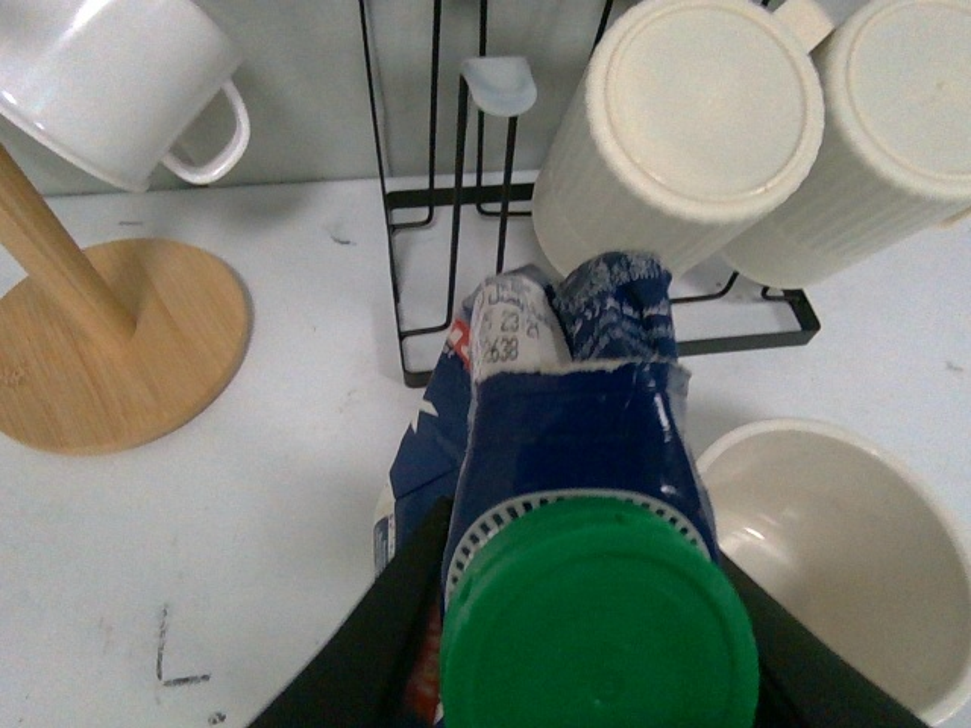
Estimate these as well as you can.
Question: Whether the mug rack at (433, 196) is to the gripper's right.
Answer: No

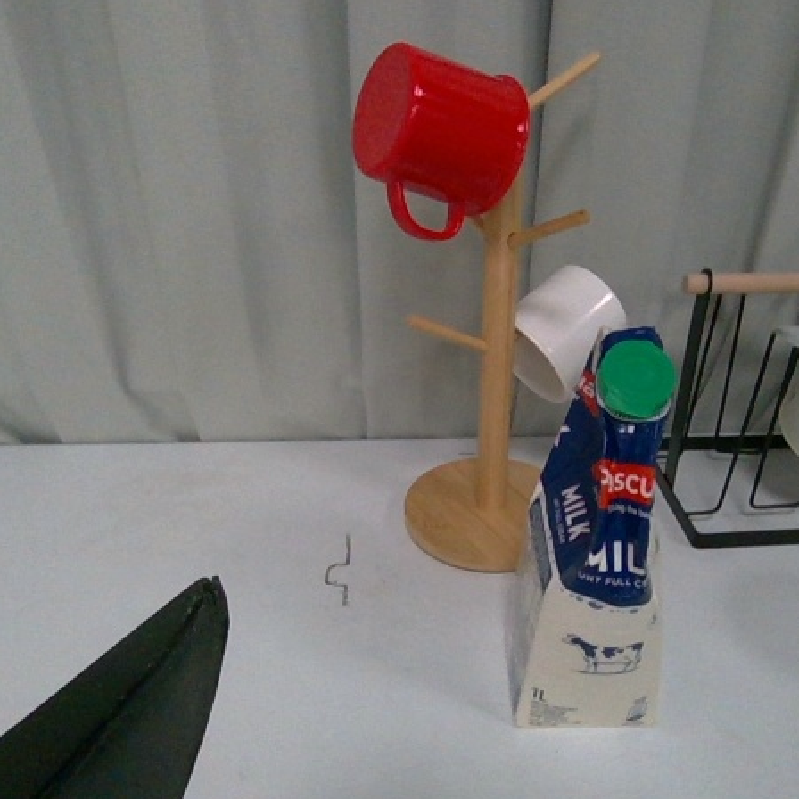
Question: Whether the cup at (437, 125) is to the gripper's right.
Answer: No

